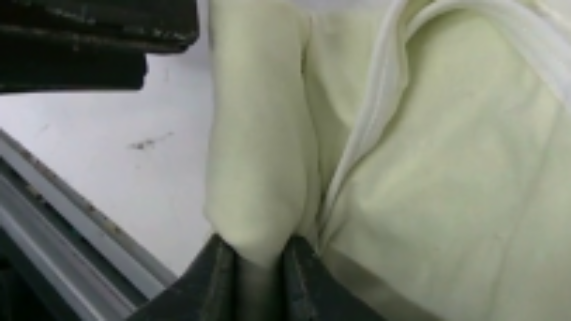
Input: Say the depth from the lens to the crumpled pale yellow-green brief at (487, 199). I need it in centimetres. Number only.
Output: 12.1
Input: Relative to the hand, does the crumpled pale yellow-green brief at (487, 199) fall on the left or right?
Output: right
